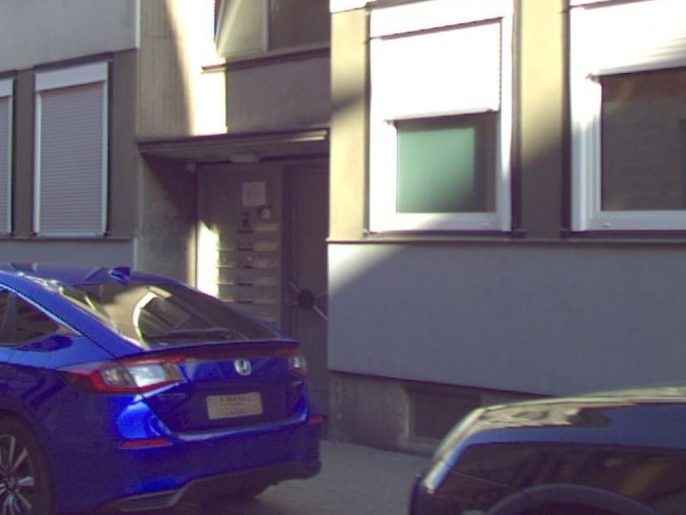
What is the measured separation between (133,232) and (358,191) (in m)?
2.60

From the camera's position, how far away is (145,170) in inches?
362

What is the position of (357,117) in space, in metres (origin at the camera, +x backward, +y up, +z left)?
(-7.55, 1.02, -0.11)

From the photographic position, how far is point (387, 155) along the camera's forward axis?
745 cm

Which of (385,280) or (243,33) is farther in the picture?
(243,33)

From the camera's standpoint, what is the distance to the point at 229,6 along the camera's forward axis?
9.97 meters

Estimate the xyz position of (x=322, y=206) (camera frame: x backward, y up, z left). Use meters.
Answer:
(-8.87, 0.44, 0.19)

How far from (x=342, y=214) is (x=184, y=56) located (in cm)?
229

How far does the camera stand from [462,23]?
698 cm

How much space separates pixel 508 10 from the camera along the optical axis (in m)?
6.78

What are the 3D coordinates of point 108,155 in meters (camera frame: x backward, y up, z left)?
(-9.38, 0.93, 2.21)

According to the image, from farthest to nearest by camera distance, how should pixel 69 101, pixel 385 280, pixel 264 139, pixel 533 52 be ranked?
1. pixel 69 101
2. pixel 264 139
3. pixel 385 280
4. pixel 533 52

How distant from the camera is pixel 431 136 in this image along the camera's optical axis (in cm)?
756

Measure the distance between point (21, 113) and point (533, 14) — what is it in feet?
19.1

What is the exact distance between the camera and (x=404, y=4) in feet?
23.7

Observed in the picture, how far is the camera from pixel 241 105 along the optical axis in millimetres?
9330

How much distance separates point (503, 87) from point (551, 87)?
0.35 m

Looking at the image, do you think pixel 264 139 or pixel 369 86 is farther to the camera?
pixel 264 139

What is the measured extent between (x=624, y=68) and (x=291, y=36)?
17.0 ft

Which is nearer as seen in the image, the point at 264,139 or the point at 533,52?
the point at 533,52

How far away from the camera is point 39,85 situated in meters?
10.0

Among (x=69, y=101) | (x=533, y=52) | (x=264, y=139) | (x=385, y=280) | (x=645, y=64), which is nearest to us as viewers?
(x=645, y=64)

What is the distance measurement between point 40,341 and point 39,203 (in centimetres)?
527
